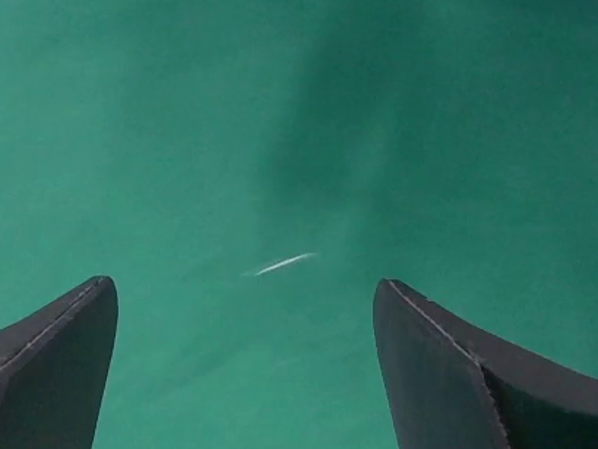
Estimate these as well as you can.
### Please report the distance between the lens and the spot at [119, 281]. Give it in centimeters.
25.3 centimeters.

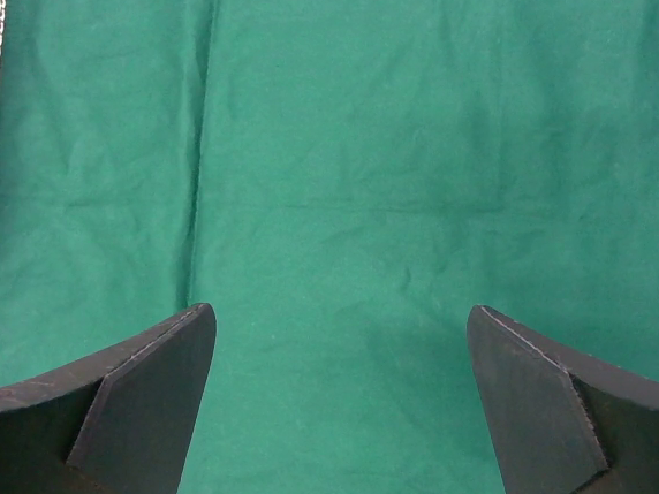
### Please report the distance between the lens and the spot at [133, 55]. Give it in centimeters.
35.8 centimeters.

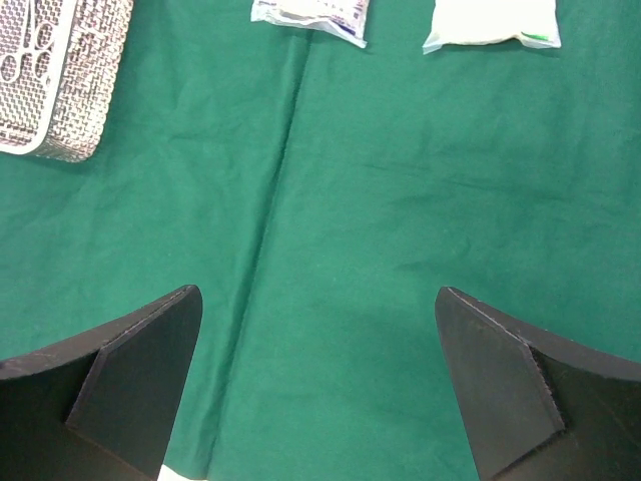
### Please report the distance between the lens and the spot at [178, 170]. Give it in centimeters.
35.6 centimeters.

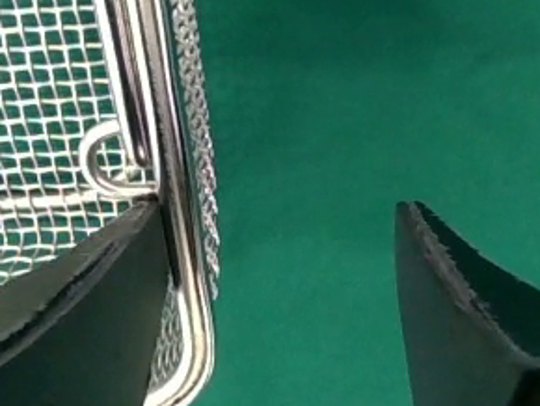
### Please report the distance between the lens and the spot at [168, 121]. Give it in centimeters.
13.1 centimeters.

